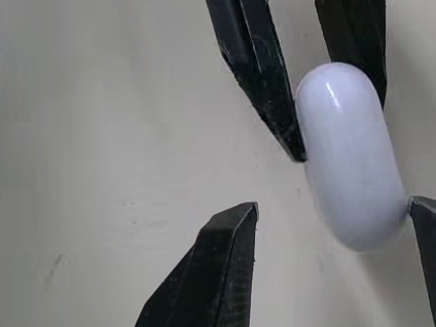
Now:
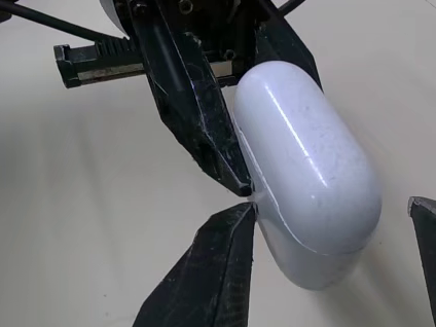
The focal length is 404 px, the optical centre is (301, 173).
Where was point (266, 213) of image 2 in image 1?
moved
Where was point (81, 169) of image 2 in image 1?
[111, 58]
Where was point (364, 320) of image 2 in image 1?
[409, 246]
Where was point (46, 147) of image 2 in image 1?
[73, 30]
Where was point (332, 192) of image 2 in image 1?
moved
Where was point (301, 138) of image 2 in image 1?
moved
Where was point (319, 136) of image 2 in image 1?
moved
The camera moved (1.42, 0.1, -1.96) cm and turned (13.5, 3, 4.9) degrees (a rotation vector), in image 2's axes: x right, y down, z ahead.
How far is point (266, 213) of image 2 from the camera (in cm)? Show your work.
In image 1: it moved, so can't triangulate
Estimated depth ≈ 9.8 cm
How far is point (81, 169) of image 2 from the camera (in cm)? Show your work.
In image 1: (111, 58)
Lens distortion: small
Without the rotation = (111, 58) rotated by (-13.5, -3, -4.9) degrees = (86, 172)
Disparity in x = 86 − 81 = 5 px, too small to triangulate
Estimated depth ≈ 26.4 cm
